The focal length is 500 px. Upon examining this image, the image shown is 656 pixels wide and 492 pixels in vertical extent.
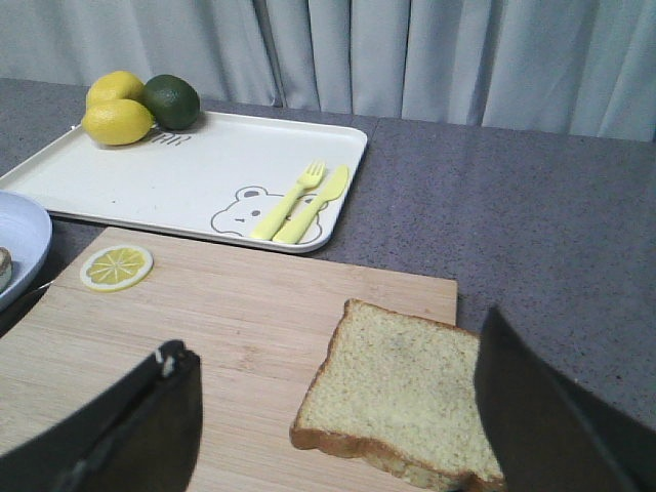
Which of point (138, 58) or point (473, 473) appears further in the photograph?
point (138, 58)

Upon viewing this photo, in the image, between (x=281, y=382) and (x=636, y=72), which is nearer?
(x=281, y=382)

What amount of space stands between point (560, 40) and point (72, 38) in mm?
699

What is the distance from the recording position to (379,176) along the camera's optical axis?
60.3 centimetres

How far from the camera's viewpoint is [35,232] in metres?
0.47

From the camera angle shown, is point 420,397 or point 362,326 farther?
point 362,326

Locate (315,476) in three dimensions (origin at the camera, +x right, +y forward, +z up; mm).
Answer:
(-6, 295, -140)

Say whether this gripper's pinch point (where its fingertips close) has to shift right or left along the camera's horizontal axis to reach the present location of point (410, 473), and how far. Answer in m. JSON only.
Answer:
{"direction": "right", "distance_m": 0.045}

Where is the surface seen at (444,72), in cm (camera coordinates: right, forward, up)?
(16.5, 70.1, 22.4)

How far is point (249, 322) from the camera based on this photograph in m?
0.39

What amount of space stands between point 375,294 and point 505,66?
416 mm

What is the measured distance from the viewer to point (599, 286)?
0.45 meters

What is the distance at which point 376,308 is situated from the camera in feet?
1.25

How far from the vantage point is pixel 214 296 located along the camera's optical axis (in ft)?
1.35

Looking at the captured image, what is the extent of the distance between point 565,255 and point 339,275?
22.2 cm

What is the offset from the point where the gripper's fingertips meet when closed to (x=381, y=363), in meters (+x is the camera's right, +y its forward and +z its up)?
(0.035, 0.222, -0.055)

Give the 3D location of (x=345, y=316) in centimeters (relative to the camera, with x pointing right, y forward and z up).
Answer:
(1.6, 37.1, -6.0)

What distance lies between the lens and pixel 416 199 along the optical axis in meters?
0.56

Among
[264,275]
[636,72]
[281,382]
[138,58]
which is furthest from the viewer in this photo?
[138,58]

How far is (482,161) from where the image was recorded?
0.63m

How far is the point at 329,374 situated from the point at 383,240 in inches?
7.78

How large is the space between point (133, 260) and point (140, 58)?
0.46 meters

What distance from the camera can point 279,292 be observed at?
0.42 m

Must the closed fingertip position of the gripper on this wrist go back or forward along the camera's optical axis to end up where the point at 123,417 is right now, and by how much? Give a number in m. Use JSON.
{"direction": "back", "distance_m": 0.035}

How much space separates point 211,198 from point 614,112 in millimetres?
527

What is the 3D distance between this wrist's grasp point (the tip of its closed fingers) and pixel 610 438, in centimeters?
5.8

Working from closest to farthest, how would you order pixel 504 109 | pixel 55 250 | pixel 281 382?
pixel 281 382, pixel 55 250, pixel 504 109
